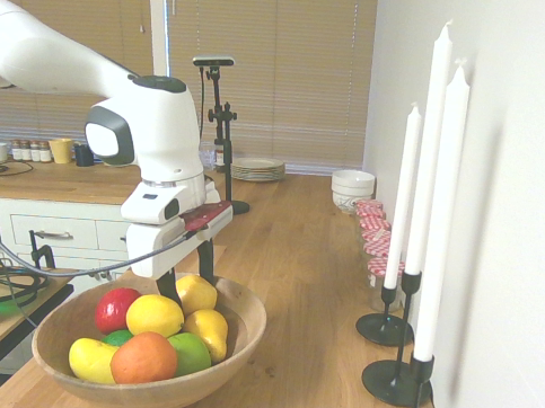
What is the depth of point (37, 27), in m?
0.682
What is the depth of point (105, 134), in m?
0.596
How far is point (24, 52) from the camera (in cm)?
66.5
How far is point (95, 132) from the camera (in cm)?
60.9
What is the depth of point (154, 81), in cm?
56.1
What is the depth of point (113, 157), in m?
0.608
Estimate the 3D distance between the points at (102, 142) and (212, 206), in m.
0.190
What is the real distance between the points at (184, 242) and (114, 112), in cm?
20.3
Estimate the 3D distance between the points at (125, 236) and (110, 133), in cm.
13.9
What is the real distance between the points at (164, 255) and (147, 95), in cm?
21.2
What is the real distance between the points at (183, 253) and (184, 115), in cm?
20.0
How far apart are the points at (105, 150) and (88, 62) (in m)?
0.208
